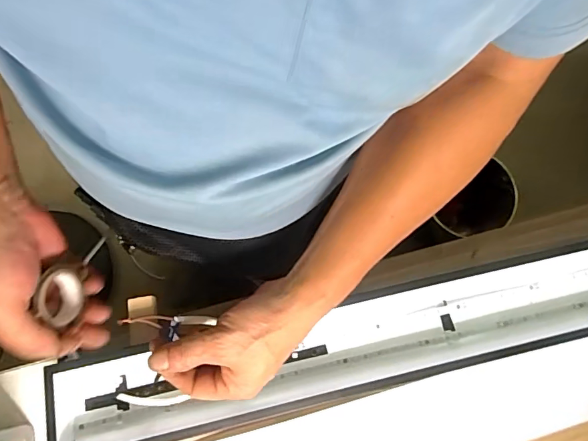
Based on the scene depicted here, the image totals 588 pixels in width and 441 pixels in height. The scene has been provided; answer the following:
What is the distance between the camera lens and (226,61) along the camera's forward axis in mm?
207

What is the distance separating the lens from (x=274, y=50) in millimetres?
200

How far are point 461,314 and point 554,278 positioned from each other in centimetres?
13.3

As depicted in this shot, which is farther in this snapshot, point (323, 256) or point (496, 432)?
point (496, 432)

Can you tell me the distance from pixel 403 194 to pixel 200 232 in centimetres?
15.7

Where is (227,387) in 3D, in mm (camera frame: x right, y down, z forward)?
(-53, 132, 349)

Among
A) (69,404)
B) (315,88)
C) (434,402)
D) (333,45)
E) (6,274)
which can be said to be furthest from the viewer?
(434,402)

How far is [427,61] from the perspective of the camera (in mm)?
201

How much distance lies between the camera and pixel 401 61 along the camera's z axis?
0.200m

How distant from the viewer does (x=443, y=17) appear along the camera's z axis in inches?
6.87

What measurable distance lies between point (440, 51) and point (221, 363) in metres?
0.268

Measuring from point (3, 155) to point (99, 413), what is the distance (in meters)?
0.310

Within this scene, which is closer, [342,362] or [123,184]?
[123,184]

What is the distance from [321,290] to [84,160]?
18.4 centimetres

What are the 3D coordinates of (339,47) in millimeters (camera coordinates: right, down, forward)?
(21, -79, 195)

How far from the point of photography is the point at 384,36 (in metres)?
0.186

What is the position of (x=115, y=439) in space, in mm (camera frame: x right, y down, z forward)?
(-191, 233, 470)

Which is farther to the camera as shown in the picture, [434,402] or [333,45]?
[434,402]

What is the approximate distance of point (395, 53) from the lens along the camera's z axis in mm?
196

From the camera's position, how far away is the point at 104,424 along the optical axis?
18.88 inches

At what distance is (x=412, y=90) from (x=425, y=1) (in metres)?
0.060

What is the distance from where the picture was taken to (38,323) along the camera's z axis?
32.7 cm

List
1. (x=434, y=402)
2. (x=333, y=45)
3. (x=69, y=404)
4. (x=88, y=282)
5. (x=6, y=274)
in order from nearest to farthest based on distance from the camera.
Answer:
(x=333, y=45) → (x=6, y=274) → (x=88, y=282) → (x=69, y=404) → (x=434, y=402)
